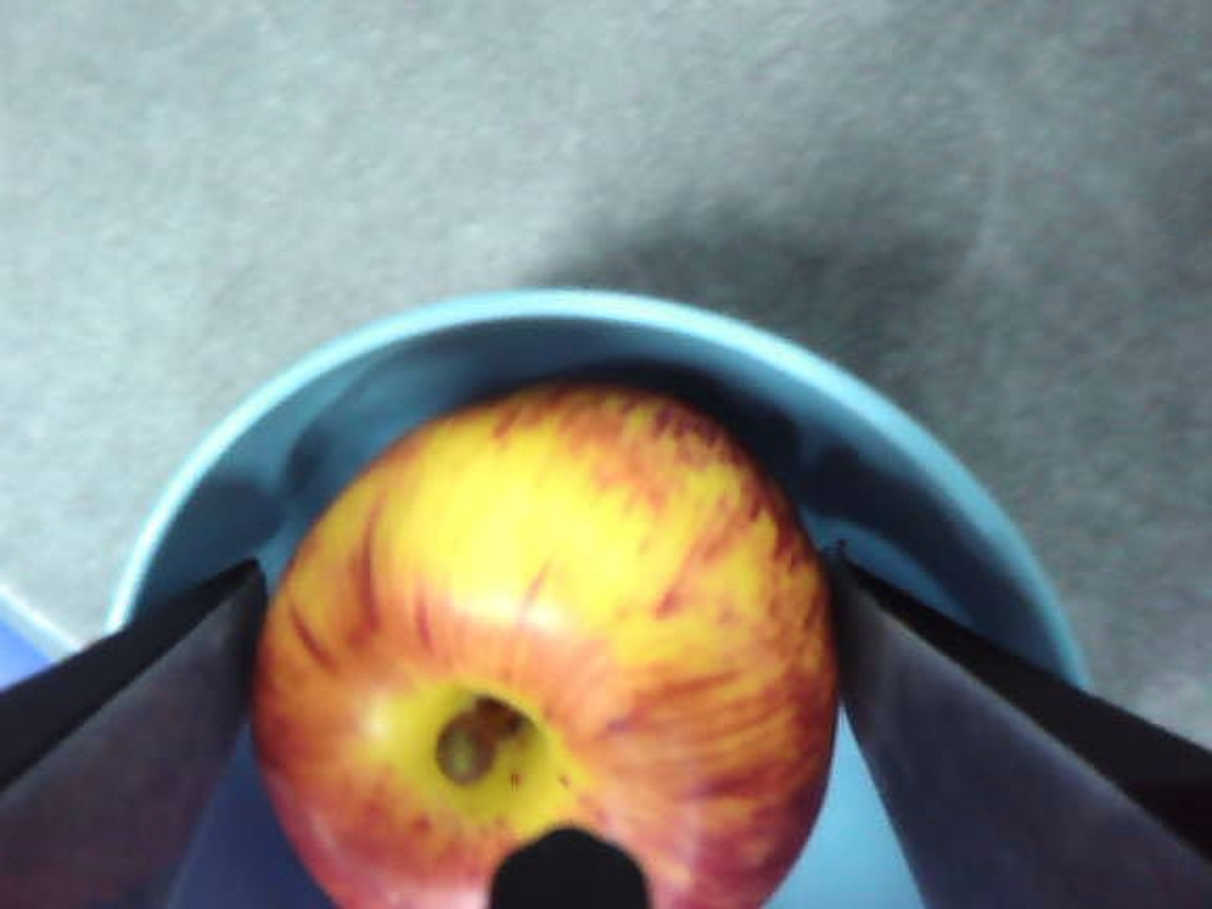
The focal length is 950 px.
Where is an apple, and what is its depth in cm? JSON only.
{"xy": [550, 623], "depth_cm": 9.7}
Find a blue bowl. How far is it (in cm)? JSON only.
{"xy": [872, 482], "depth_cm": 11.9}
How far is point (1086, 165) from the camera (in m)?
0.14
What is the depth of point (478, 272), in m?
0.17
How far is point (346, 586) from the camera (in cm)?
10.5
